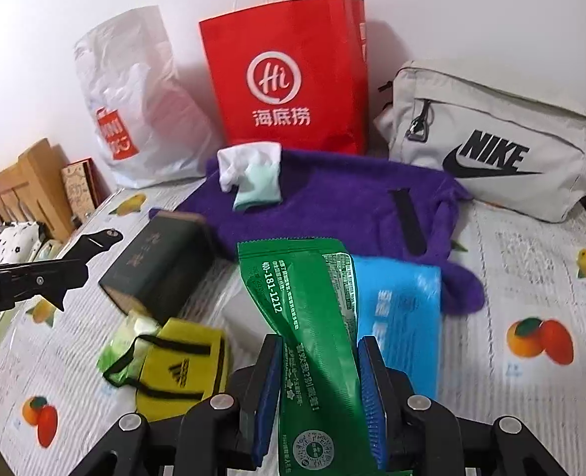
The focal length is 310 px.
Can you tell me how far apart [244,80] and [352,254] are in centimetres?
31.4

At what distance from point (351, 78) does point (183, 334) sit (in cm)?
37.5

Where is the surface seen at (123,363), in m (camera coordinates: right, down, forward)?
(-0.158, 0.110, 0.231)

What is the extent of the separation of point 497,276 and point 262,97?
0.406 metres

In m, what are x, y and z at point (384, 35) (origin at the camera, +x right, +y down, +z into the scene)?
(0.144, -0.351, 0.422)

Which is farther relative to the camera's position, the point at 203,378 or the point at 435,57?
the point at 435,57

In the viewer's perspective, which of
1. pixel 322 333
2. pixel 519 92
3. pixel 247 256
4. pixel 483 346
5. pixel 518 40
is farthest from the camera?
pixel 518 40

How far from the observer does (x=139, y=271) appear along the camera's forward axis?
27.5cm

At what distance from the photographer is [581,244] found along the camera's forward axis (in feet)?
0.945

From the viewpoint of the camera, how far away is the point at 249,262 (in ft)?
0.469

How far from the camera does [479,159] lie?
0.342m

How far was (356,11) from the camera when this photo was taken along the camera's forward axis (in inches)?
13.75

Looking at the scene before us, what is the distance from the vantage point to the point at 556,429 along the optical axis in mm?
142

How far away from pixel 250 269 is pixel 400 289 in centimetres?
12.7

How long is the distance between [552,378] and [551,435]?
0.183 feet

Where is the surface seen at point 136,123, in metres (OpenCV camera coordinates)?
(-0.253, -0.186, 0.422)

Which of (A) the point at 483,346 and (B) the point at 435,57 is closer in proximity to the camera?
(A) the point at 483,346

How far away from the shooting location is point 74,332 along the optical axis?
0.308m

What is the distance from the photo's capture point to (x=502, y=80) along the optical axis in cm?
31.1

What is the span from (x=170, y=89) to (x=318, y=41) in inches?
10.00

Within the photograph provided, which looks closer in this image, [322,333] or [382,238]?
[322,333]

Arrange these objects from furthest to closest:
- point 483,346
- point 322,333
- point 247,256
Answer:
point 483,346 → point 247,256 → point 322,333

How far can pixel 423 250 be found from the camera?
0.310 metres
